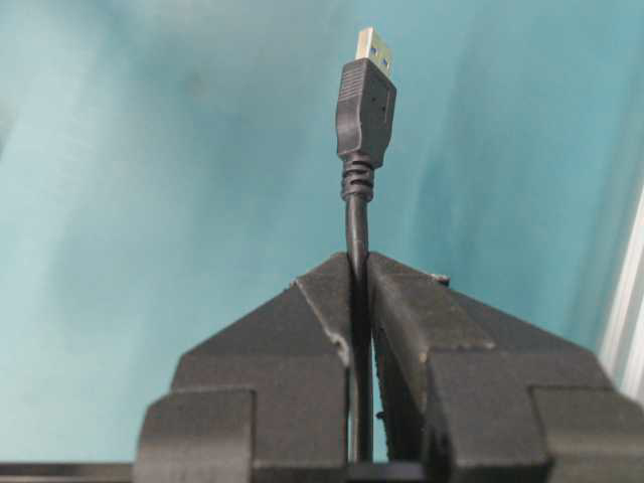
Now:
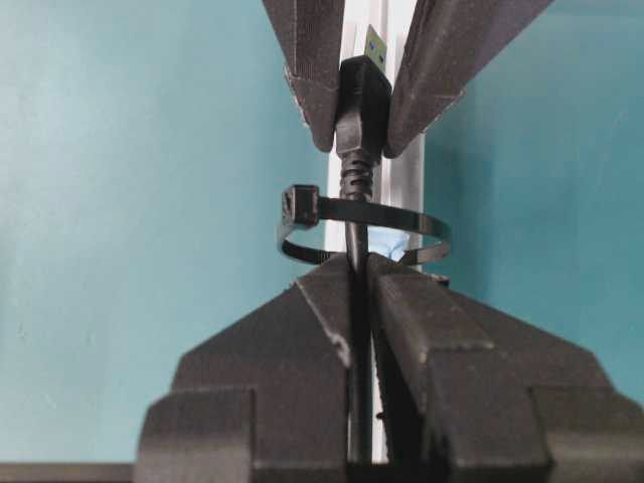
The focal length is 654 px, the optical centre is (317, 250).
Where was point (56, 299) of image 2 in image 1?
hidden
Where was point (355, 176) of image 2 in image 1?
moved
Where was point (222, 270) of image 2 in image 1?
[540, 115]
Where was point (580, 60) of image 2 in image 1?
out of view
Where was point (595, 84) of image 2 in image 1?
out of view
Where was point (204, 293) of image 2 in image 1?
[518, 133]
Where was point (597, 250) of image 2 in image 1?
out of view
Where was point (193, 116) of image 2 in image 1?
out of view
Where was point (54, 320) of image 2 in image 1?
hidden
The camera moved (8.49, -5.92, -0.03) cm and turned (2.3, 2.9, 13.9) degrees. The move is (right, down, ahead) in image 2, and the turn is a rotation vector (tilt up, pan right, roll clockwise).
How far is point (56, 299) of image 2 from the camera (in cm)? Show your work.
In image 1: hidden, so can't triangulate
Depth by eye ≈ 22.7 cm
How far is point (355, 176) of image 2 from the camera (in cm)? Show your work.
In image 1: it moved, so can't triangulate
Depth by eye ≈ 15.6 cm
